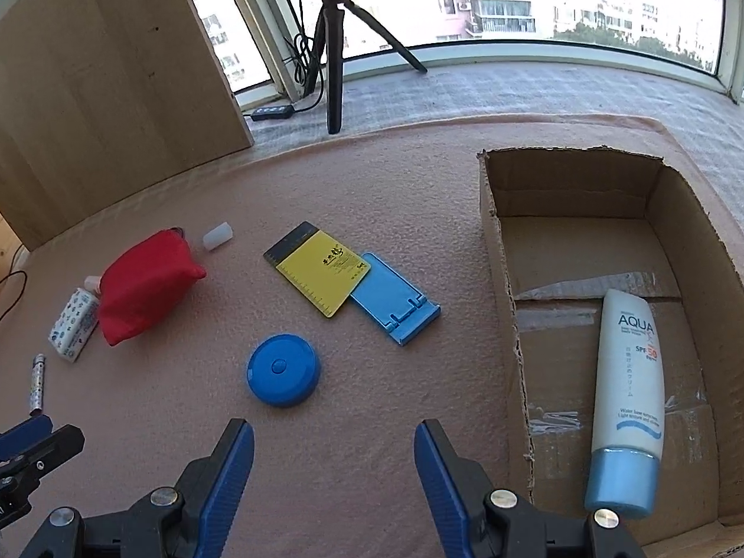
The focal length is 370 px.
The yellow ruler card at column 322, row 268 is how far from the black tripod at column 329, row 33?
approx. 28.9 cm
8 cm of clearance, enough for the yellow ruler card at column 322, row 268?
yes
2.6 cm wide hole, the blue round tape measure at column 283, row 375 pass or not
no
The black tripod at column 329, row 33 is how far from the camera?
approx. 30.9 cm
I'm trying to figure out if the yellow ruler card at column 322, row 268 or the pale wooden board at column 95, row 92 is closer to the camera. Which?
the yellow ruler card
